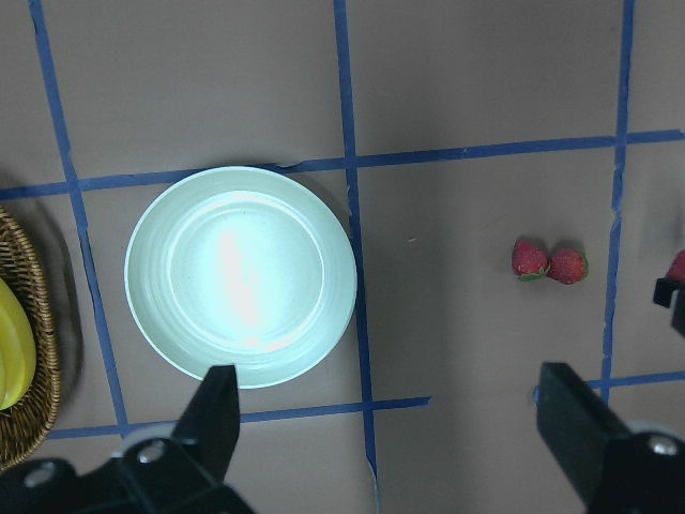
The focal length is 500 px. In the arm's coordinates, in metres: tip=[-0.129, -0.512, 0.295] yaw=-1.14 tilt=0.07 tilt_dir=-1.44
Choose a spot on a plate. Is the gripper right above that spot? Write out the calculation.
Plate: at (241, 272)
Where the gripper would land: (350, 225)
Gap right in the image ≈ -0.098 m
Gap up in the image ≈ -0.039 m
Image right, in the arm's axes = (cos(yaw), sin(yaw)) = (cos(-1.14), sin(-1.14)) = (0.418, -0.909)
Image up, in the arm's axes = (-sin(yaw), cos(yaw)) = (0.909, 0.418)
Move = gap right × image right + gap up × image up = -0.098 × (0.418, -0.909) + (-0.039) × (0.909, 0.418) = (-0.076, 0.073) m
Goal = tip + move = (-0.129, -0.512) + (-0.076, 0.073) = (-0.205, -0.439) m
Length of the move = √((-0.076)² + 0.073²) = 0.105 m
Lined up (within 0.02 m)? 0.105 ≥ 0.02, so no
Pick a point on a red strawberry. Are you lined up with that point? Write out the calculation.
Red strawberry: at (529, 259)
Where the gripper would land: (350, 225)
Gap right in the image ≈ 0.154 m
Gap up in the image ≈ -0.030 m
Image right, in the arm's axes = (cos(yaw), sin(yaw)) = (cos(-1.14), sin(-1.14)) = (0.418, -0.909)
Image up, in the arm's axes = (-sin(yaw), cos(yaw)) = (0.909, 0.418)
Move = gap right × image right + gap up × image up = 0.154 × (0.418, -0.909) + (-0.030) × (0.909, 0.418) = (0.037, -0.153) m
Goal = tip + move = (-0.129, -0.512) + (0.037, -0.153) = (-0.092, -0.665) m
Length of the move = √(0.037² + (-0.153)²) = 0.157 m
Lined up (within 0.02 m)? 0.157 ≥ 0.02, so no
